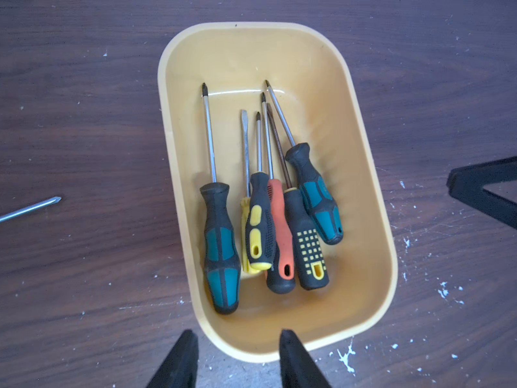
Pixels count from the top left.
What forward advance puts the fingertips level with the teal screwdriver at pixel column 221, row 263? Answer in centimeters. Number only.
8.1

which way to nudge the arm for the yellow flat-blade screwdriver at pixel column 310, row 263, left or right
right

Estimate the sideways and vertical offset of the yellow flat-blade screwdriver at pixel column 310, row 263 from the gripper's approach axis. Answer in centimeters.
right: 6.8; down: 4.4

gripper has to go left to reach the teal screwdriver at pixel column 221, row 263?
yes

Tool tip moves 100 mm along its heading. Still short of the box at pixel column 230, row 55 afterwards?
yes

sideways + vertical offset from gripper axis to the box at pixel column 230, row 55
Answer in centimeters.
left: 0.5; up: 11.6

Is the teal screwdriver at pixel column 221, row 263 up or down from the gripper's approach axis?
down

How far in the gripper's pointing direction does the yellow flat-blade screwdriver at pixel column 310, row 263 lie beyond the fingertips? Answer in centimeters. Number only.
9.5

